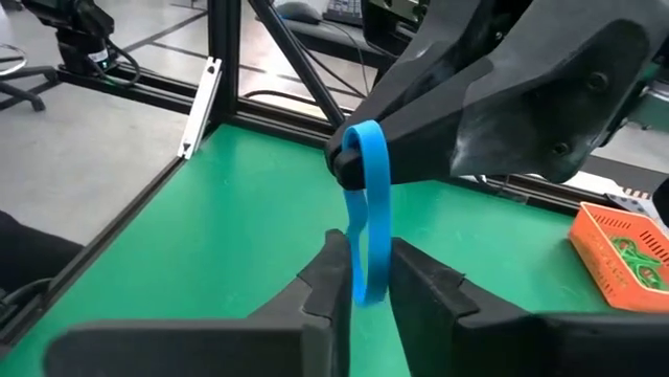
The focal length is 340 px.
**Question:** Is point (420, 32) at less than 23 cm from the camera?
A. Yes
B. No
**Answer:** A. Yes

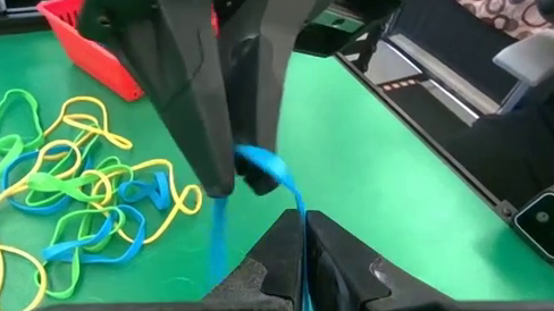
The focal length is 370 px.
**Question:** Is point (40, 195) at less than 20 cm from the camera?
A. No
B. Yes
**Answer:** A. No

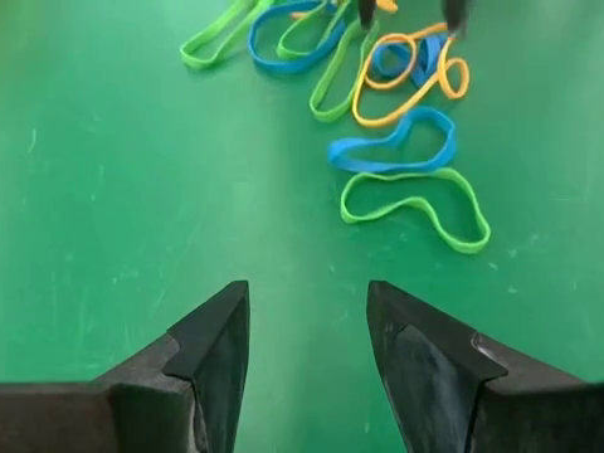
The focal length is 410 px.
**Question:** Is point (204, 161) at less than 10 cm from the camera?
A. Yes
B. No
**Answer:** B. No

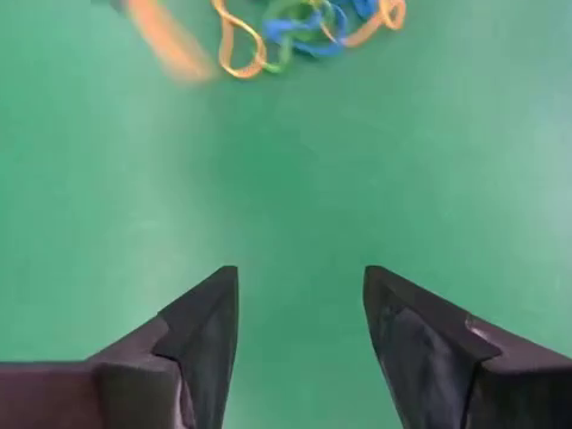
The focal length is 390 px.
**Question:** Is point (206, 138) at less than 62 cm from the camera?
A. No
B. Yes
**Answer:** B. Yes

